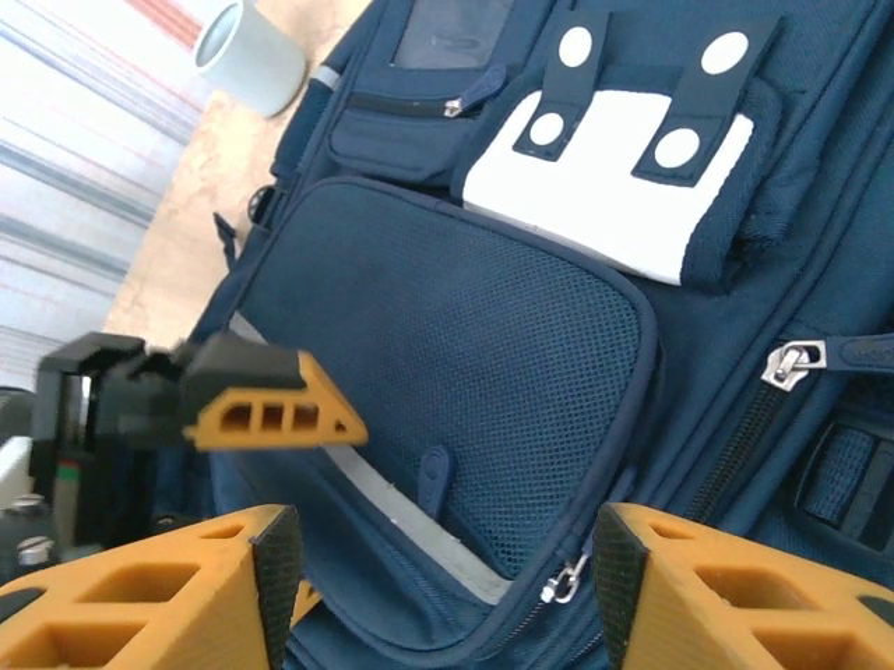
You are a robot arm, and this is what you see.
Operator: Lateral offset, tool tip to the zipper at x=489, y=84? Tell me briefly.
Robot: That's 16 mm to the right.
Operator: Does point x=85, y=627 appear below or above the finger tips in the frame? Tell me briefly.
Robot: Point x=85, y=627 appears below the finger tips in the frame.
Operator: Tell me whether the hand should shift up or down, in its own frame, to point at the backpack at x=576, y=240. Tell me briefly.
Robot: Move the gripper up.
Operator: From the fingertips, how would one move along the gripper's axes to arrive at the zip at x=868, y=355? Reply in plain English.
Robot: About 101 mm to the right, 10 mm up and 48 mm forward.
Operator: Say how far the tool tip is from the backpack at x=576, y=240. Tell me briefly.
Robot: Around 120 mm, I'd say.
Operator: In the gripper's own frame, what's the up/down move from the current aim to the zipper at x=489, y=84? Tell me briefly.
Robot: 67 mm up in the wrist view.
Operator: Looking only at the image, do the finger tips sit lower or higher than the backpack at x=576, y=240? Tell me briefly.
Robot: In the image, the finger tips appear lower than the backpack at x=576, y=240.
